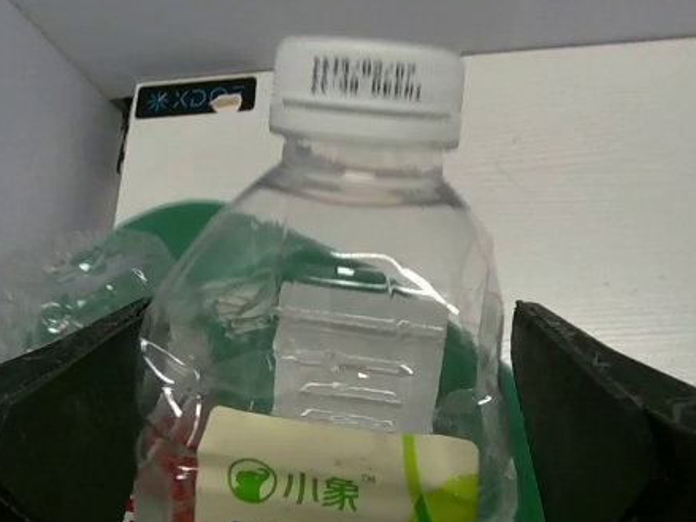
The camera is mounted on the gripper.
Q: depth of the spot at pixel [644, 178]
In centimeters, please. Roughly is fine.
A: 45 centimeters.
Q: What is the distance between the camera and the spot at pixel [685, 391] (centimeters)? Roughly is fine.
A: 9 centimeters.
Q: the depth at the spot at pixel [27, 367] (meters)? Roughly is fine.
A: 0.10 meters.
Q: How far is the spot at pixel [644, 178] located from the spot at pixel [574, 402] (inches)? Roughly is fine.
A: 16 inches.
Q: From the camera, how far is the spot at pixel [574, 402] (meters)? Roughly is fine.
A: 0.11 meters.
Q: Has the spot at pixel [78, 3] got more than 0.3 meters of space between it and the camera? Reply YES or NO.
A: YES.
